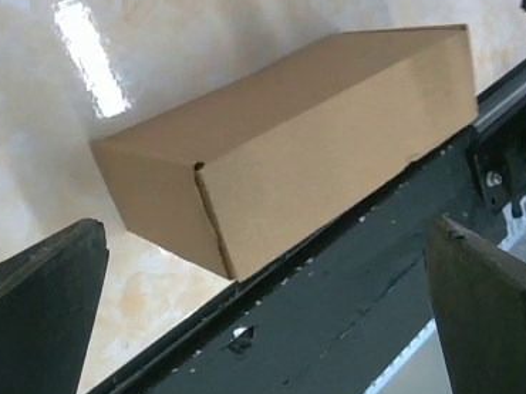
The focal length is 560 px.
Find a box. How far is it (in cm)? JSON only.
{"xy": [231, 177], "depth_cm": 20.9}
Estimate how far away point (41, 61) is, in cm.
25.4
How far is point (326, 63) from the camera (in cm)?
29.5
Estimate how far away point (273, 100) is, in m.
0.257
